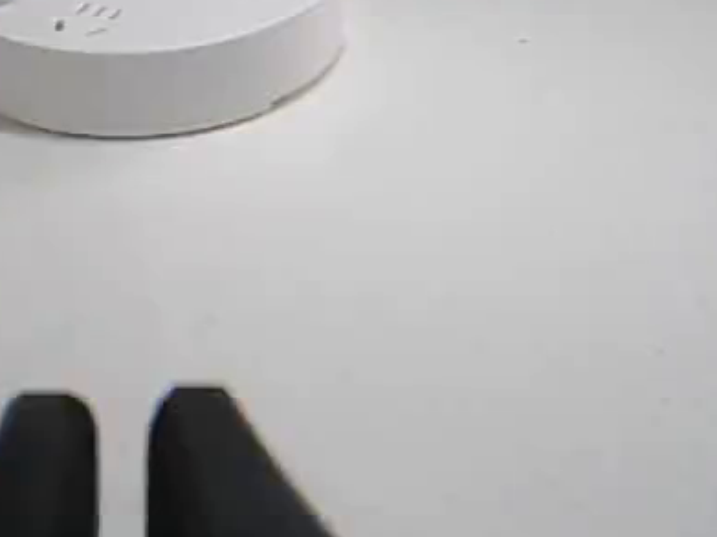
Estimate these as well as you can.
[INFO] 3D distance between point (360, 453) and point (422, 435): 1.7 cm
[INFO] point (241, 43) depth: 53.4 cm
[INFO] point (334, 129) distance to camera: 54.8 cm
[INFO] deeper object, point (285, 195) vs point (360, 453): Point (285, 195)
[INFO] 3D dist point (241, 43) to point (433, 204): 8.4 cm
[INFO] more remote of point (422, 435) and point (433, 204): Point (433, 204)
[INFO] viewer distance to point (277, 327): 45.8 cm
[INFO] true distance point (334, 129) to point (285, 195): 4.3 cm
